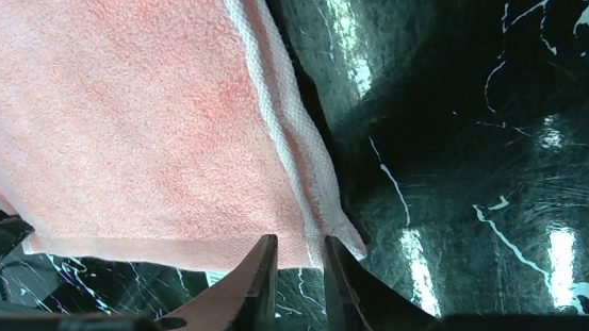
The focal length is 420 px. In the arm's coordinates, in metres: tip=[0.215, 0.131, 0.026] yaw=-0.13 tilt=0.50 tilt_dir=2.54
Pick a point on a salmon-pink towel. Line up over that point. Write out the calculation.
Salmon-pink towel: at (133, 116)
Spot straight below the gripper: (309, 231)
Gap right in the picture ≈ -0.074 m
Gap up in the picture ≈ 0.032 m
Picture right, in the arm's axes = (cos(yaw), sin(yaw)) = (cos(-0.13), sin(-0.13)) = (0.992, -0.130)
Picture up, in the arm's axes = (-sin(yaw), cos(yaw)) = (0.130, 0.992)
Move = gap right · picture right + gap up · picture up = -0.074 · (0.992, -0.130) + 0.032 · (0.130, 0.992) = (-0.069, 0.041) m
New position = tip + move = (0.215, 0.131) + (-0.069, 0.041) = (0.146, 0.172) m
Distance to move = √((-0.069)² + 0.041²) = 0.080 m
Lined up before the move (within 0.02 m)? 0.080 ≥ 0.02, so no
